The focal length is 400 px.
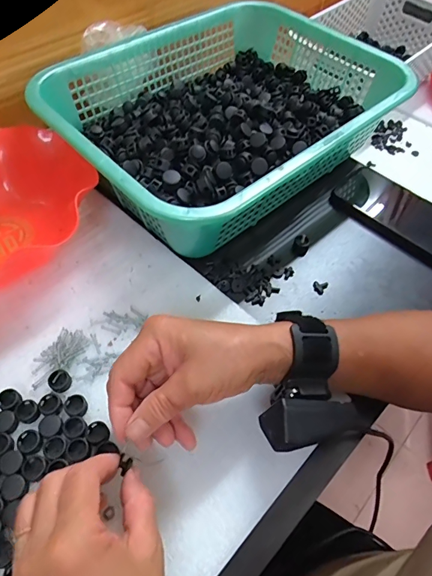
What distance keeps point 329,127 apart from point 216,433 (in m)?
0.374

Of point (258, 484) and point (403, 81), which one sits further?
point (403, 81)

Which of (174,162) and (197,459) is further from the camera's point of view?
(174,162)

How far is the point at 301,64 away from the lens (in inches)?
23.38

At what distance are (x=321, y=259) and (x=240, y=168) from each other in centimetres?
13.2

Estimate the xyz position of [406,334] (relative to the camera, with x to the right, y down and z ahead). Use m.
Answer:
(0.146, 0.036, 0.307)

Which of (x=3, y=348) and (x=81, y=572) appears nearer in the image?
(x=81, y=572)

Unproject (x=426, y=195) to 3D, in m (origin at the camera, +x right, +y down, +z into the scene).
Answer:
(0.417, -0.183, 0.790)

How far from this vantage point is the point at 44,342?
360 mm

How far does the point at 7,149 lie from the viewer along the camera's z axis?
0.453 m

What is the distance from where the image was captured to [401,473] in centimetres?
108.3

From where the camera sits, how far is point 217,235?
40.3cm

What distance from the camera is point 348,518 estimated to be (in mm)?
997

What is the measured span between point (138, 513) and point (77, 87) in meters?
0.460

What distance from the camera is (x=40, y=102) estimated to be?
414 millimetres

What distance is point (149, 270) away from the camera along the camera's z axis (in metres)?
0.410

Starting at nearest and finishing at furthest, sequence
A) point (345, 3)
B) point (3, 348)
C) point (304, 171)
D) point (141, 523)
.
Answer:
point (141, 523)
point (3, 348)
point (304, 171)
point (345, 3)

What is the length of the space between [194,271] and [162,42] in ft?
1.100

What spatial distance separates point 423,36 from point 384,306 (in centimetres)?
81.8

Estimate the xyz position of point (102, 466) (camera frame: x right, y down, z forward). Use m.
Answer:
(-0.069, 0.109, 0.247)

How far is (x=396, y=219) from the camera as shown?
45.0 cm

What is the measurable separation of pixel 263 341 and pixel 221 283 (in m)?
0.143

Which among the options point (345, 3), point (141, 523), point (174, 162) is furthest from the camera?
point (345, 3)
